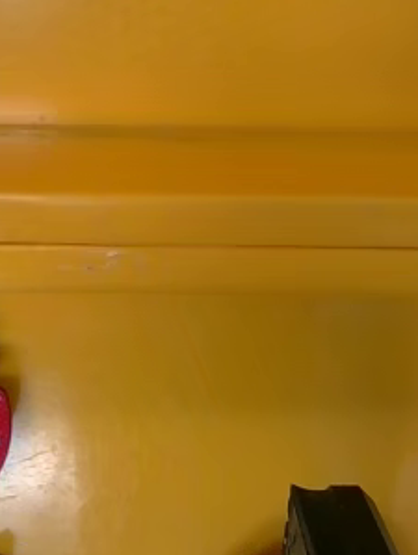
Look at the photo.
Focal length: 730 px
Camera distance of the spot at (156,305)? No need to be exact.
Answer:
~29 cm
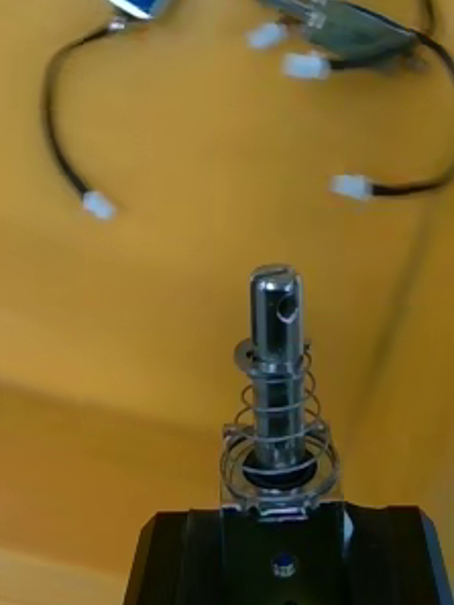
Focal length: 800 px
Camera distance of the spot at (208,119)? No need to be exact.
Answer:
~24 cm
